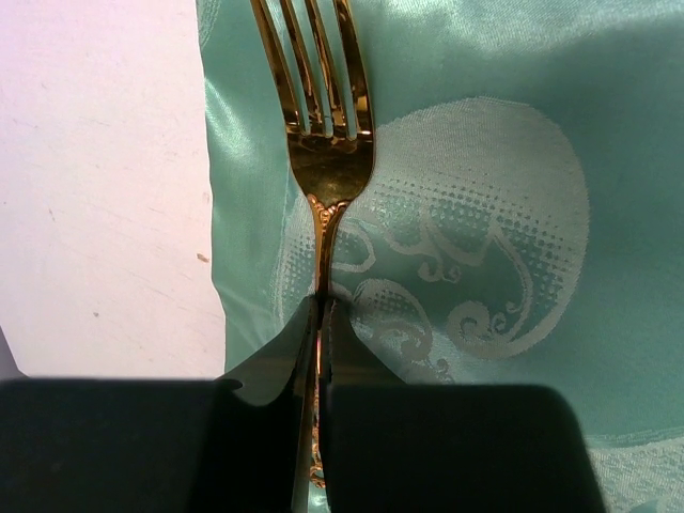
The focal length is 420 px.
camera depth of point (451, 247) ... 4.5 in.
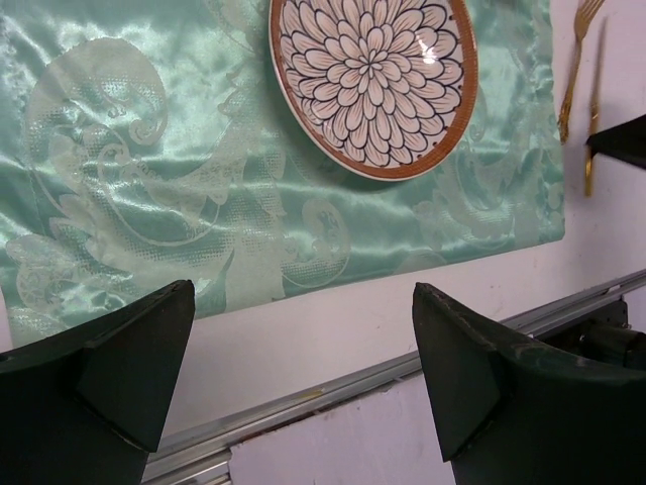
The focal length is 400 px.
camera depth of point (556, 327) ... 20.0 in.
